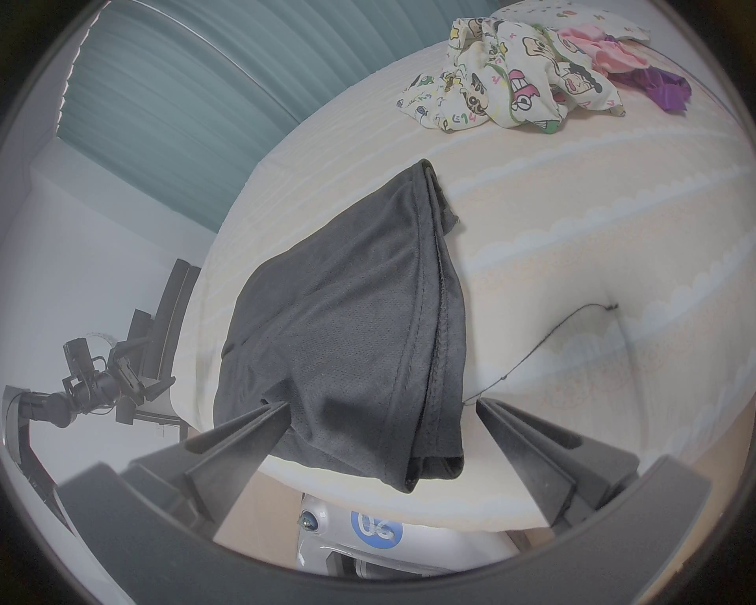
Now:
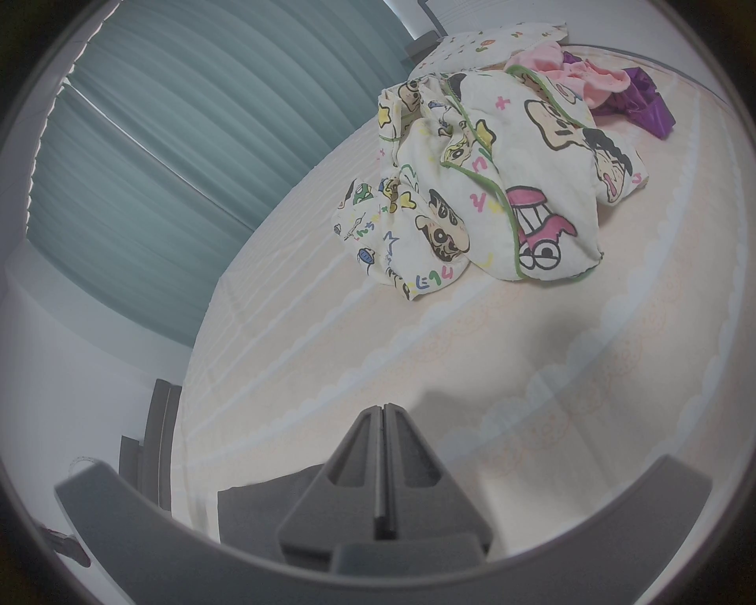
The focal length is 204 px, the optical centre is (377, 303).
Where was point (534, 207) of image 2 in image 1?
[519, 79]
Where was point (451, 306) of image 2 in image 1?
[471, 135]
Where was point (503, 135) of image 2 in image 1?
[510, 49]
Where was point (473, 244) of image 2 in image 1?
[490, 102]
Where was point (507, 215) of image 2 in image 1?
[507, 84]
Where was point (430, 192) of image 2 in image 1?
[472, 76]
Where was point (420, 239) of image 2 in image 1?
[460, 99]
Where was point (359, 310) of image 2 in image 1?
[409, 141]
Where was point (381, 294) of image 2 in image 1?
[426, 133]
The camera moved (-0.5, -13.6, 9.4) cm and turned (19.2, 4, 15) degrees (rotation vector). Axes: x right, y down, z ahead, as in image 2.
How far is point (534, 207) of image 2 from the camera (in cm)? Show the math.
In image 1: (519, 79)
Lens distortion: too large to triangulate
Estimated depth ≈ 7.3 cm
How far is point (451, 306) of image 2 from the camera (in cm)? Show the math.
In image 1: (471, 135)
Lens distortion: too large to triangulate
Estimated depth ≈ 13.7 cm
